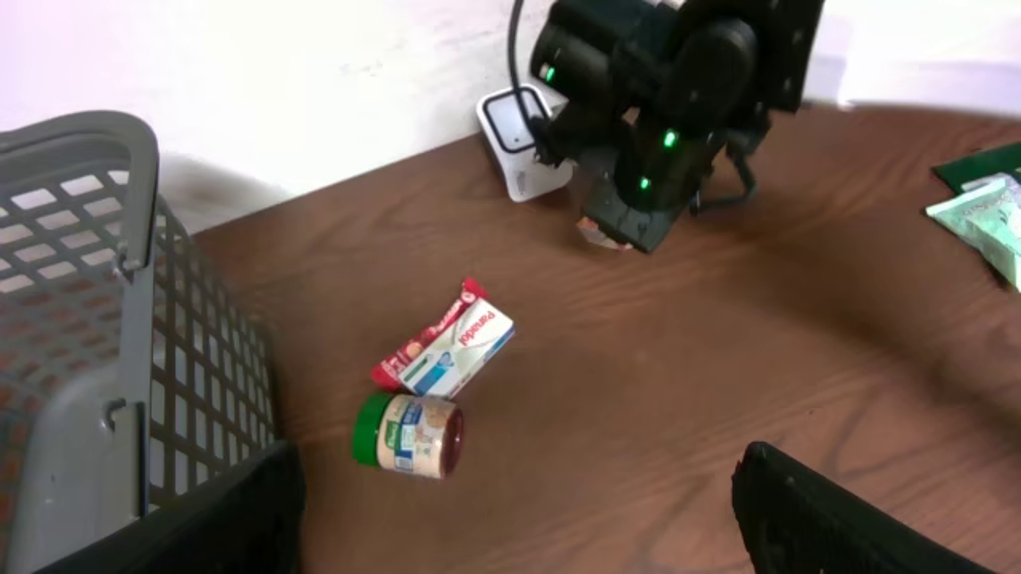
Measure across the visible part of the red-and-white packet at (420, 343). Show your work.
Actual size ≈ 15.3 cm
Edges: (379, 385), (479, 285)
Size in pixels = sqrt((479 - 379)^2 + (385 - 285)^2) = 141 px
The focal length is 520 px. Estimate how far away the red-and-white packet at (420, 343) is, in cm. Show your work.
Depth = focal length * actual size / size in pixels = 520 * 15.3 / 141 = 56.4 cm
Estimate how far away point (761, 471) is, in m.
0.09
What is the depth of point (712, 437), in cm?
48.8
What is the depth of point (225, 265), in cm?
65.4
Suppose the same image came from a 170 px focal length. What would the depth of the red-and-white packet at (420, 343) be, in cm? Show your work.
Depth = focal length * actual size / size in pixels = 170 * 15.3 / 141 = 18.4 cm
